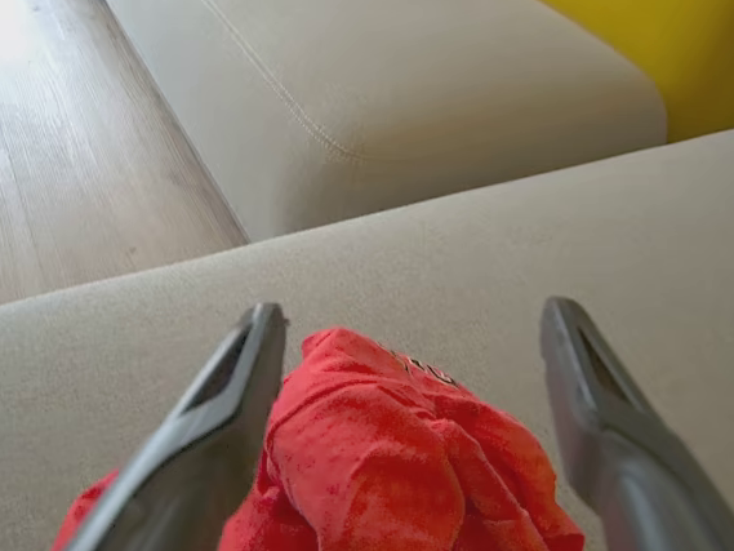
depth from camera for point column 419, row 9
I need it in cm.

About 86.8 cm.

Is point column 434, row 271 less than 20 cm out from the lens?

no

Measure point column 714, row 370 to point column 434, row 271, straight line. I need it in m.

approx 0.215 m

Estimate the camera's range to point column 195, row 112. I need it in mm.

925 mm from the camera.

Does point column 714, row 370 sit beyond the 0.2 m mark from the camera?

yes

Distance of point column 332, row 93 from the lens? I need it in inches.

Estimated at 27.9 in.

